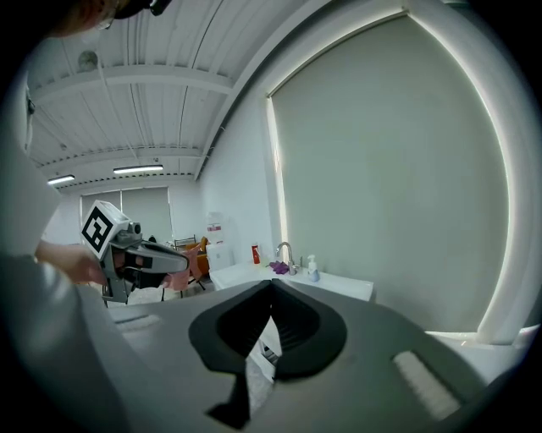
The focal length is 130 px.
From the camera, how far is the counter at <339, 285>? A rough figure will do.
Answer: roughly 2 ft
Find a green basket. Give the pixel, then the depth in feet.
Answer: I'd need a view that shows the green basket, and this one doesn't.
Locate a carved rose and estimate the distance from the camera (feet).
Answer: I don't see the carved rose anywhere in the frame.
Less than 2 ft between the lens and point <270, 157>? Write 1 for yes and 0 for no.
Answer: 0
From the viewpoint of this shot, is point <209, 138> under 4 ft away? Write 1 for yes and 0 for no.
Answer: 0
